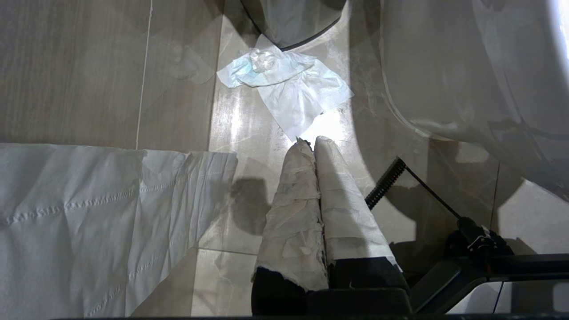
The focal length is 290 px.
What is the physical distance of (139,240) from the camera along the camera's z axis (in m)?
0.18

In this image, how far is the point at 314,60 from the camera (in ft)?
2.03

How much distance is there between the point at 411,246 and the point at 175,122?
0.54 m

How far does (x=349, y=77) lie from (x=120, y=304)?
0.59 m

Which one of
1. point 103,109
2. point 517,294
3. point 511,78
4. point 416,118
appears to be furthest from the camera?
point 416,118

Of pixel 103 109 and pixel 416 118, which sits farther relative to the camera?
pixel 416 118

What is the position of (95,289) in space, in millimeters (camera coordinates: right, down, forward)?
(-91, 61, 137)

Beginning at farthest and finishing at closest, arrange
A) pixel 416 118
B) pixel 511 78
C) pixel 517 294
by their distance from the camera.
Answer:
pixel 416 118 > pixel 517 294 > pixel 511 78

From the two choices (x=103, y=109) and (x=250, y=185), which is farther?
(x=250, y=185)

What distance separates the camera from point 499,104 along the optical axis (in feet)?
0.89

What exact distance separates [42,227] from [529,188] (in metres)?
0.82

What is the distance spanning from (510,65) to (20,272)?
13.09 inches

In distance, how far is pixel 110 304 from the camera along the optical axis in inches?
5.96

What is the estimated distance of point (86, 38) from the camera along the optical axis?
25.2 centimetres

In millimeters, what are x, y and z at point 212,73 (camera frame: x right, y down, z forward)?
(-150, -187, 600)

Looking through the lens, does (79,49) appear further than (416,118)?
No

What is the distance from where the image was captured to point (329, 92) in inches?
24.47

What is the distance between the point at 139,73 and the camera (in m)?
0.34

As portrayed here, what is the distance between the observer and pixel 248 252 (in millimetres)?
634

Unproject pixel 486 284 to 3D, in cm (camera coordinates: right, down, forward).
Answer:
(26.1, 15.7, 36.5)

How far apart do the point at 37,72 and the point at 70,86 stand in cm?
3.1

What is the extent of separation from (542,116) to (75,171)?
30.1 centimetres

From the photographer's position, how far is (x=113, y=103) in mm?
299
